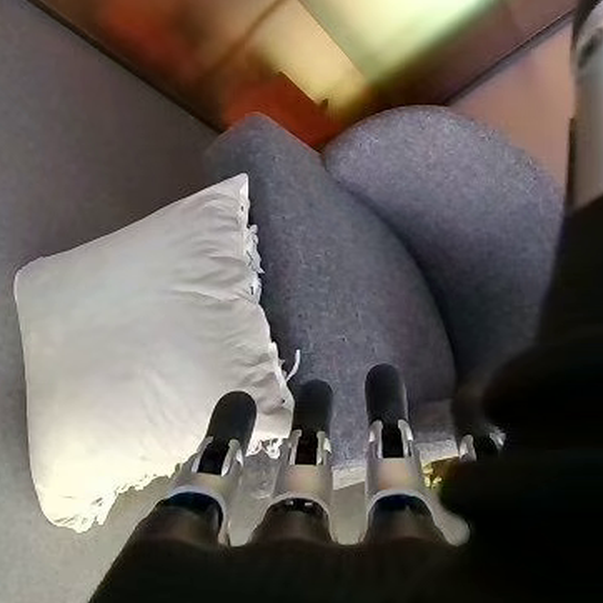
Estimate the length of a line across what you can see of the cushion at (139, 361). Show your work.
True span ≈ 34.6 cm
Endpoints: (26, 409), (261, 310)
Apparent span = √((261 - 26)² + (409 - 310)²) = 255 px
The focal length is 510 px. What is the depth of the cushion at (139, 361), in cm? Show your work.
Depth = focal length × true span / apparent span = 510 × 34.6 / 255 = 69.2 cm
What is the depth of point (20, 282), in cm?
80.4
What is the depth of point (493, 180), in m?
1.188
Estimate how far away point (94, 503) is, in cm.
69.5
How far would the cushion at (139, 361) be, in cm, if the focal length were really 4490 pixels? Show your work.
Depth = focal length × true span / apparent span = 4490 × 34.6 / 255 = 609.2 cm
